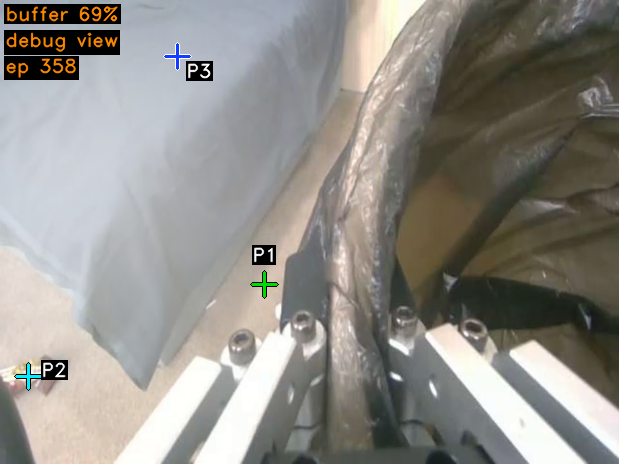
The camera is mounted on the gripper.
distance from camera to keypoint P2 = 57.2 cm.
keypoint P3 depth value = 52.7 cm.
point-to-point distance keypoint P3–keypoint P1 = 34.5 cm.
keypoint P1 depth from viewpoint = 63.7 cm.
